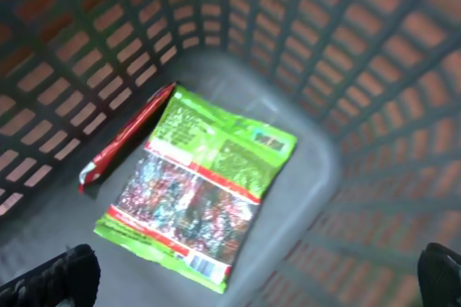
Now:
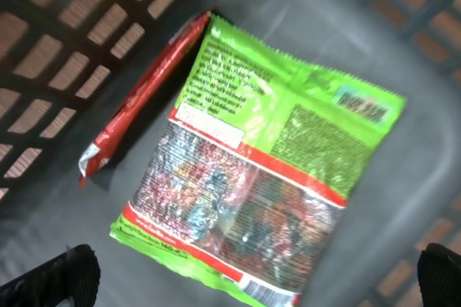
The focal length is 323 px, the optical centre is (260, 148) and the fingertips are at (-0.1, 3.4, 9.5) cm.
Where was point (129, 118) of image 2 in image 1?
[117, 147]
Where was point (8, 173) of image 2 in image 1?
[27, 182]
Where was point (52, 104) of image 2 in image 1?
[67, 135]
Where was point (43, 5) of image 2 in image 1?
[80, 74]
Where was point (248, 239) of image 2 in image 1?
[194, 226]
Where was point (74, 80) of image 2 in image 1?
[84, 121]
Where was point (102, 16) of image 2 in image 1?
[109, 82]
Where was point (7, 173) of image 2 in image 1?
[26, 182]
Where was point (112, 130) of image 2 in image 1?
[105, 153]
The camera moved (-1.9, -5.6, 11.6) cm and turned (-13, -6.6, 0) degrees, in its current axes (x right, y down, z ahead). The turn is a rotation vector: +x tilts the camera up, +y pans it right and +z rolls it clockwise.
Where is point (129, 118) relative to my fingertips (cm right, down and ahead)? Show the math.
Match in image 1: (117, 147)
Lens distortion: small
With the camera's turn undone = (117, 147) rotated by (13, 6.6, 0) degrees = (157, 74)
Parallax in y = 74 − 118 = -44 px
Pixels from centre = 74 − 148 = -74 px
Depth = (focal length × move down − pixels from centre × move ahead) ÷ parallax = (323 × (-5.6) − (-74) × 11.6) ÷ (-44) = (-1808.8 − (-858.4)) ÷ (-44) = -950.4 ÷ (-44) = 21.6 cm
Right of the camera = (x − centre x) × depth ÷ focal length = (129 − 260) × 21.6 ÷ 323 = -8.8 cm
Down from the camera = (y − centre y) × depth ÷ focal length = (118 − 148) × 21.6 ÷ 323 = -2.0 cm
From the fingertips = (right, down, depth) − fingertips = (-8.8, -2.0, 21.6) − (-0.1, 3.4, 9.5) = (-8.7, -5.4, 12.1) cm
Between the fingers? no
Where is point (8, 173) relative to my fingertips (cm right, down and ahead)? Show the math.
Match in image 1: (27, 182)
Lens distortion: small
With the camera's turn undone = (27, 182) rotated by (13, 6.6, 0) degrees = (79, 109)
Parallax in x = 79 − 8 = 71 px
Pixels from centre = 79 − 260 = -181 px
Depth = (focal length × move right − pixels from centre × move ahead) ÷ parallax = (323 × (-1.9) − (-181) × 11.6) ÷ 71 = (-613.7 − (-2099.6)) ÷ 71 = 1485.9 ÷ 71 = 20.9 cm
Right of the camera ≈ -16.5 cm
Down from the camera ≈ 1.7 cm
From the fingertips = (right, down, depth) − fingertips = (-16.5, 1.7, 20.9) − (-0.1, 3.4, 9.5) = (-16.4, -1.7, 11.4) cm
Between the fingers? no
